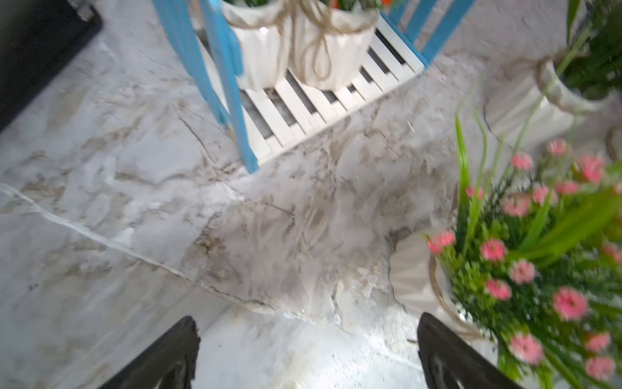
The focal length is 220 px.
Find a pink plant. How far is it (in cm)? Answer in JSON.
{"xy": [525, 346], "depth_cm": 10.1}
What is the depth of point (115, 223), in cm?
21.5
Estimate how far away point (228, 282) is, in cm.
21.4
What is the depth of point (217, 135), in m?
0.256
